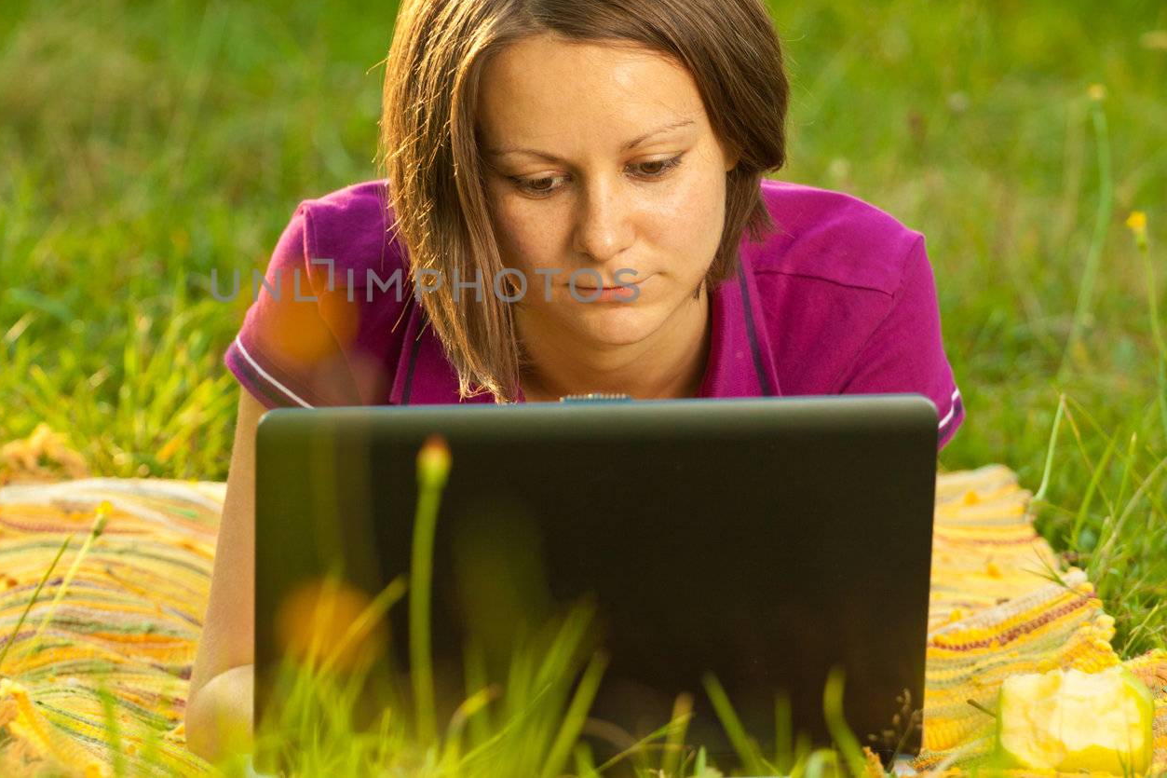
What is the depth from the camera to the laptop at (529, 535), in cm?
356.0
